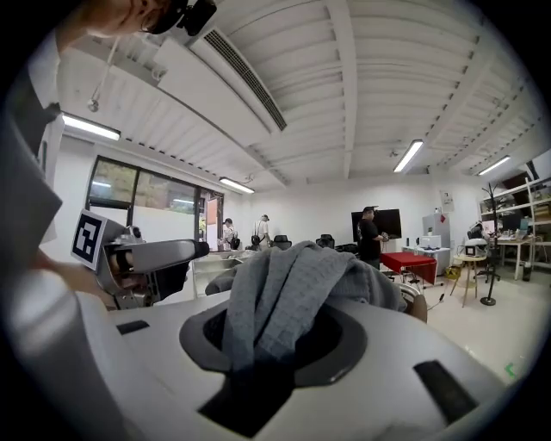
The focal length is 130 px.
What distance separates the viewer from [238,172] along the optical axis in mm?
3385

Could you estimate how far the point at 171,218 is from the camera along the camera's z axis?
2.704 meters

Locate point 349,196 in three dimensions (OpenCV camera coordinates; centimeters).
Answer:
(199.2, -72.1, 335.5)

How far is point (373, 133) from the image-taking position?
1.775m

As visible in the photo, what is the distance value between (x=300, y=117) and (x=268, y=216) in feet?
10.430

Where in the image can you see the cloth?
(293, 283)

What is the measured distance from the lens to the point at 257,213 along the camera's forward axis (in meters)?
4.622

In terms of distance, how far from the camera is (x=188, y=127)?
158.3cm

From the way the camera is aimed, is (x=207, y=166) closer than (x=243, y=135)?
No

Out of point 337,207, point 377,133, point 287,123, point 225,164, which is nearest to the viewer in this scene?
point 287,123

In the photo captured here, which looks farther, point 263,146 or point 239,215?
point 239,215

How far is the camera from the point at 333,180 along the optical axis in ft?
11.685

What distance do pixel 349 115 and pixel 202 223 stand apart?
4.320 m

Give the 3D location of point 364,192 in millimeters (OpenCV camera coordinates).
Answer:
(2396, -831, 3174)

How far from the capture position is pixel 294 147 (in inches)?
94.72

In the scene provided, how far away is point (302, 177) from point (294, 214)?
1.185 metres

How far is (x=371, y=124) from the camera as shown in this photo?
5.160 feet

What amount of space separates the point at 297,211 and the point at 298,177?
1041 millimetres
